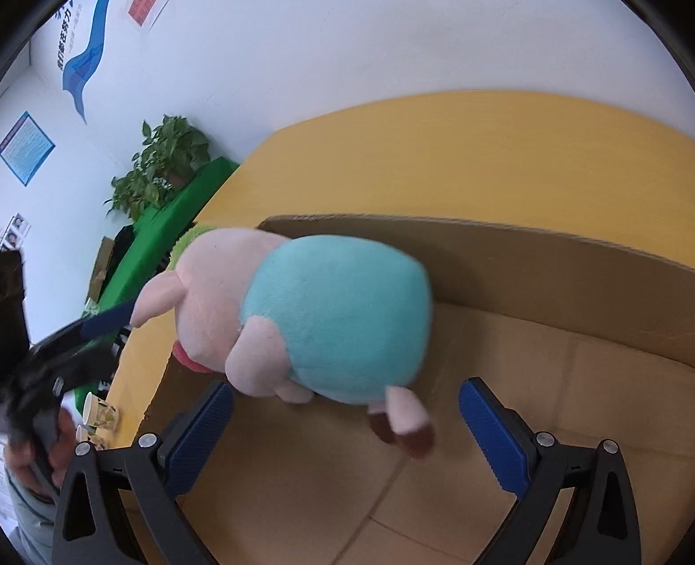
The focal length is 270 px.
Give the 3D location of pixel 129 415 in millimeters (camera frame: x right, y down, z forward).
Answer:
(-380, 222, 317)

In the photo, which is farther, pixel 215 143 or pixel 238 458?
pixel 215 143

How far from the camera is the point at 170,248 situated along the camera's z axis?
0.88 m

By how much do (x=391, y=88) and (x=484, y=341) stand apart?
59.0cm

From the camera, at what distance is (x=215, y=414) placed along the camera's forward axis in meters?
0.09

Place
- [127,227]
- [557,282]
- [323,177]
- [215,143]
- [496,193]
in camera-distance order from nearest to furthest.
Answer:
[557,282], [496,193], [323,177], [215,143], [127,227]

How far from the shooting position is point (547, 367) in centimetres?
13.3

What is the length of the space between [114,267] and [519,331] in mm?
1561

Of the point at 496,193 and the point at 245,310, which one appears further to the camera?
the point at 496,193

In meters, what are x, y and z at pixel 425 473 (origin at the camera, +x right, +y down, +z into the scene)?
(0.048, 0.116, 0.133)

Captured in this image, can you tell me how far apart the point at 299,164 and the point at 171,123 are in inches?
30.44

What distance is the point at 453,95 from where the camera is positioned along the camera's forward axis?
40.5 cm

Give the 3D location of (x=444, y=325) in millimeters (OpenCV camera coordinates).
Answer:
(70, 30, 185)

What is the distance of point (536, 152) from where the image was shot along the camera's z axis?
24.2 cm

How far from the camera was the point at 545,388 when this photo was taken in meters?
0.13

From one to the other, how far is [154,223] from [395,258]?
1.20 m

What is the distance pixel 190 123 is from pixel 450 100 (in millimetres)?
982

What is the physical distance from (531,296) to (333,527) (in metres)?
0.20

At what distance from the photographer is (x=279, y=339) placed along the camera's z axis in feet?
0.41

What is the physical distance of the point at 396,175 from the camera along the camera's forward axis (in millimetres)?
319

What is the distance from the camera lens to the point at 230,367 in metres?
0.13

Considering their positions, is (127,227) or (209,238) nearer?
(209,238)

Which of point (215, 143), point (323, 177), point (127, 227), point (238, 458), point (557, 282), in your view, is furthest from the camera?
point (127, 227)
